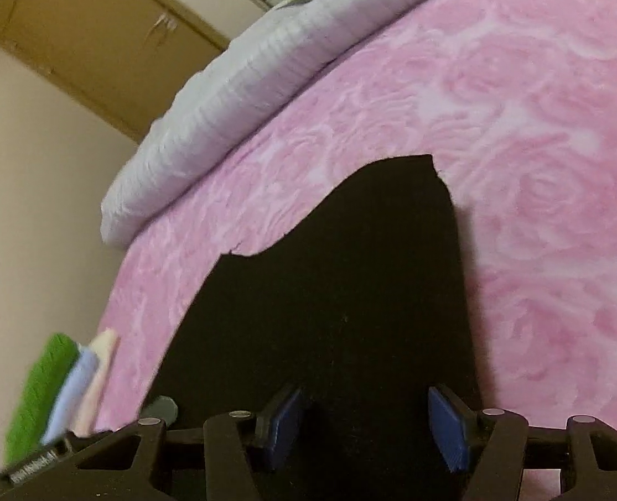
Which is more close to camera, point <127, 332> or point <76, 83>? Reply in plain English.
Point <127, 332>, by the look of it.
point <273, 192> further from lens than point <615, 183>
Yes.
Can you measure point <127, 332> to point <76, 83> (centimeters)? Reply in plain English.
About 209.4 centimeters.
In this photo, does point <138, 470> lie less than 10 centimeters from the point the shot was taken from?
Yes.
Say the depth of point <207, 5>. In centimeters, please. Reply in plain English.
180.1 centimeters or so.
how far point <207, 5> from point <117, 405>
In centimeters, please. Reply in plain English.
They're about 195.7 centimeters apart.
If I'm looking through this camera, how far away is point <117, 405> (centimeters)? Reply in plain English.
57.0 centimeters from the camera.
